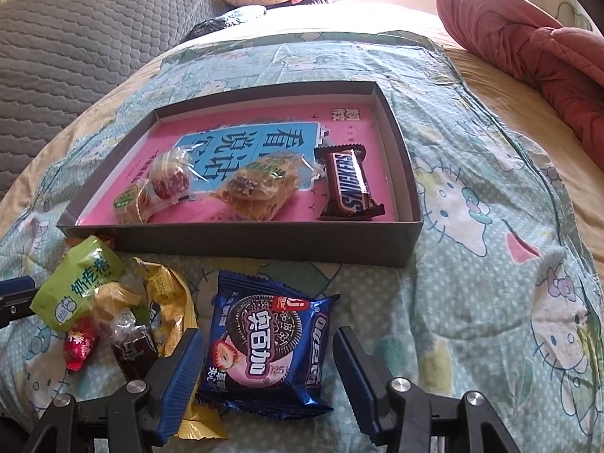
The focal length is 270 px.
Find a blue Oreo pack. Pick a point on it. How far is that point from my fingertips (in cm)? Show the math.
Where the fingertips would meet: pixel (272, 337), depth: about 12.9 cm
Blue Oreo pack: pixel (269, 333), depth: about 12.3 cm
Forward = object depth - fingertip depth = 12.3 - 12.9 = -0.6 cm
Right of the fingertips: about -0.1 cm
Down from the fingertips: about -0.4 cm
Distance = sqrt(forward^2 + right^2 + down^2) = sqrt((-0.6)^2 + (-0.1)^2 + (-0.4)^2) = 0.7 cm
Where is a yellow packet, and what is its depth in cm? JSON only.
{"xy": [169, 301], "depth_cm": 14.6}
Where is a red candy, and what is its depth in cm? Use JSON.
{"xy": [79, 340], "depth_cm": 14.3}
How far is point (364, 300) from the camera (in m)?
0.14
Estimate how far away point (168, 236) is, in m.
0.17
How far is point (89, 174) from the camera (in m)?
0.30
